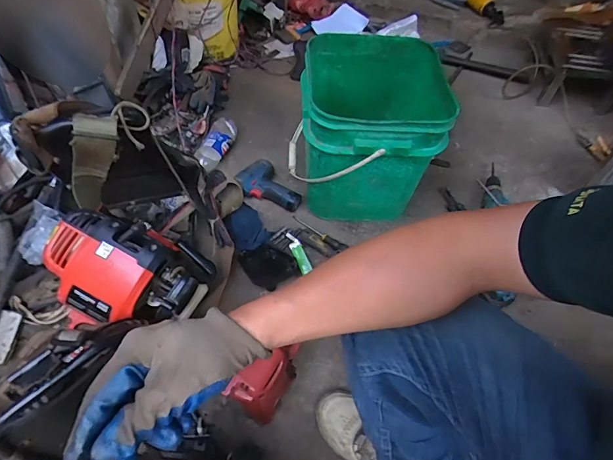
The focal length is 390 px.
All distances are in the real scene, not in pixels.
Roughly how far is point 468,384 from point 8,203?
0.997 metres

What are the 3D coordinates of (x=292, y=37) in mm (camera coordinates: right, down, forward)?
(-57, -782, 1589)

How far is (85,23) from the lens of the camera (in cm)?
84.5

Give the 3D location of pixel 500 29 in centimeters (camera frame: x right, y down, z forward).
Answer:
(73.3, -75.9, 148.2)

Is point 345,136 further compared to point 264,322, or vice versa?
point 345,136

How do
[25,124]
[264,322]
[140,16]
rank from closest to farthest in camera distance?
[264,322], [25,124], [140,16]

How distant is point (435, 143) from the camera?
31.35 inches

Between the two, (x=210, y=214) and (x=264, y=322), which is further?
(x=210, y=214)

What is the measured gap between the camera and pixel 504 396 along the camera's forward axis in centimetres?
39.4

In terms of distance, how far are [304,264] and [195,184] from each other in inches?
12.14

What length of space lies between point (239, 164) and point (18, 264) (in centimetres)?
58.0

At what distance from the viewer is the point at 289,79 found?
4.587 feet

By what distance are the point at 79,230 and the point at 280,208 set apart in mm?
527

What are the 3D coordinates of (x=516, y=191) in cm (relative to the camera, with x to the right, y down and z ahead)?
(59.7, -11.0, 111.3)

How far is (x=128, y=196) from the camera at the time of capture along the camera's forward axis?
85.2cm

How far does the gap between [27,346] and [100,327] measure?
16.04 inches

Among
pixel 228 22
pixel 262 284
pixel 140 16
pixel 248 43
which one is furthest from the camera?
pixel 248 43

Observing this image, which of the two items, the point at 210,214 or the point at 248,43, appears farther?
the point at 248,43

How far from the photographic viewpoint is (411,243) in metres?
0.349

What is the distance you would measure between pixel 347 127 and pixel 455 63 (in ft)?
3.206

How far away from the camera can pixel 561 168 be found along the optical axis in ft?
3.902

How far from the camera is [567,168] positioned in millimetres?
1187

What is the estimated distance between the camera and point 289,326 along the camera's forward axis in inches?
12.93
